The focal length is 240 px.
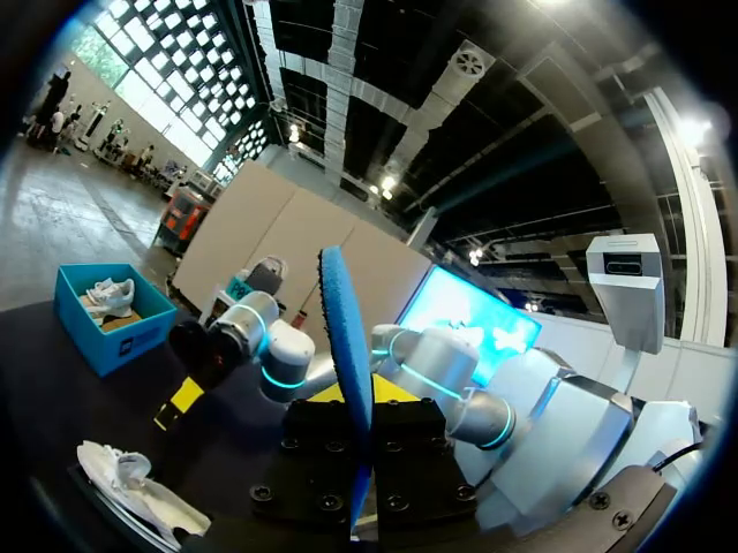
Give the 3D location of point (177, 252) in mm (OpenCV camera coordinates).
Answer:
(-3420, -529, 3389)

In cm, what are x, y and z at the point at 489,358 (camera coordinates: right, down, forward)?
(93.3, 58.6, 163.3)

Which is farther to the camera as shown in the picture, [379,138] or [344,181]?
[344,181]

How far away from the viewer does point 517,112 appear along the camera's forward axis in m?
2.748

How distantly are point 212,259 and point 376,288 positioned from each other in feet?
5.882

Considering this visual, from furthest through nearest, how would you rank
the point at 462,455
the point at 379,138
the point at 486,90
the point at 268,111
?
the point at 268,111, the point at 379,138, the point at 486,90, the point at 462,455

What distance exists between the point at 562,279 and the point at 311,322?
6.854 m

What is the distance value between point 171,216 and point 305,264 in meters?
3.085

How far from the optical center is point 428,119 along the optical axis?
3634mm

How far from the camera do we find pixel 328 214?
234.0 centimetres

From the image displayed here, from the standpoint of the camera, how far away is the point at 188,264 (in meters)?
2.245

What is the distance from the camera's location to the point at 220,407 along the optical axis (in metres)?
0.572

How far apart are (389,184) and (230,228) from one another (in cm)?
536.8

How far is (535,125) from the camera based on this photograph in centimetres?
270.3

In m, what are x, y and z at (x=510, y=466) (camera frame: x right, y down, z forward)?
(0.265, 0.341, 0.296)

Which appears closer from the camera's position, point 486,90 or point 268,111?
point 486,90

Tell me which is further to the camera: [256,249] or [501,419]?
[256,249]

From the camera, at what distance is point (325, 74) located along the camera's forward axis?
3.590 m

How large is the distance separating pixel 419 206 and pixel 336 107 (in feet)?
12.788

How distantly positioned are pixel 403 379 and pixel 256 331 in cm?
28.4

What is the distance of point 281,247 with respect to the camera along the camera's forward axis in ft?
7.614

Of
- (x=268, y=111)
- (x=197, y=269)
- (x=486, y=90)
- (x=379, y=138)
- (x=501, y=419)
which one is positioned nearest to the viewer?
(x=501, y=419)

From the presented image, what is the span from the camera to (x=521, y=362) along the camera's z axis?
0.484 meters
